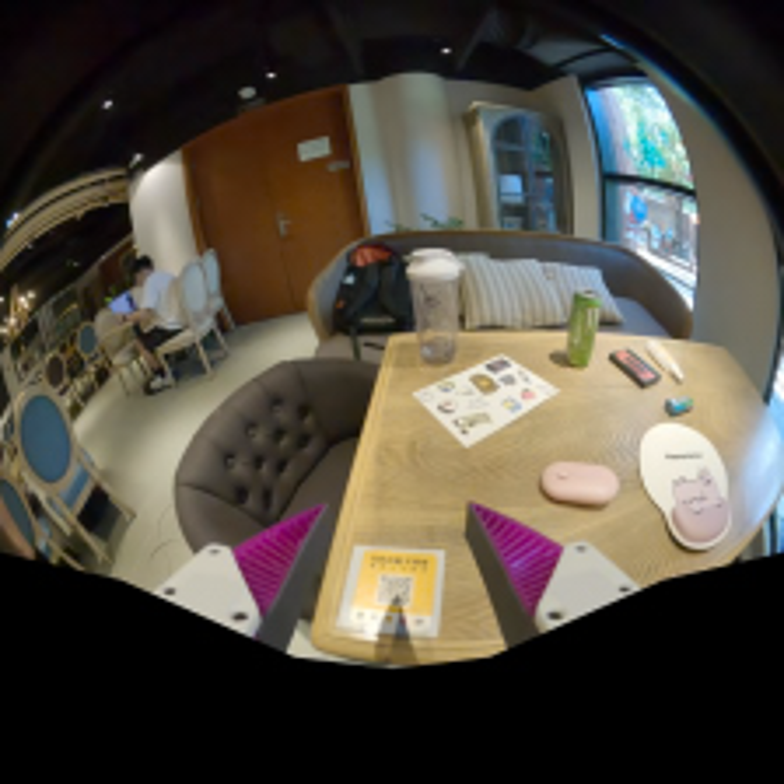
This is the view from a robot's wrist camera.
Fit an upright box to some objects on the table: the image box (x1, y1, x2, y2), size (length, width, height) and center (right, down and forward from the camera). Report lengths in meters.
- pink oval case: [542, 462, 620, 508]; [0.109, 0.052, 0.022]; [0.236, 0.119, 0.316] m

